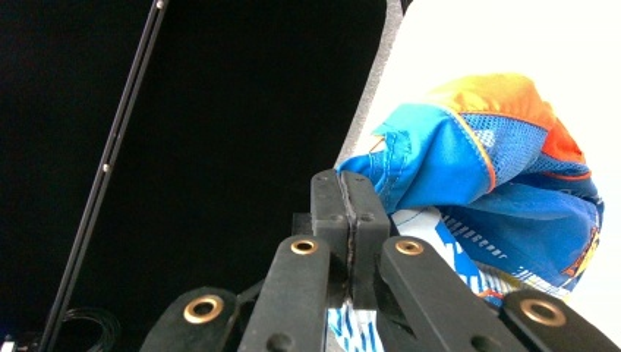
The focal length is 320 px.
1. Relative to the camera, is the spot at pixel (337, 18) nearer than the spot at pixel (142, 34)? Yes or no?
no
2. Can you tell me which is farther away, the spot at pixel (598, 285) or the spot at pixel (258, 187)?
spot at pixel (258, 187)
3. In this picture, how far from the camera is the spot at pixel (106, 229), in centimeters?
105.7
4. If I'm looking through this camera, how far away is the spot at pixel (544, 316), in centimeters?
5.6
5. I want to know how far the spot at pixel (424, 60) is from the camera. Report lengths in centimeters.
55.9
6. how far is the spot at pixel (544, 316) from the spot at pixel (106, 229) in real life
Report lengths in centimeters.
124.3
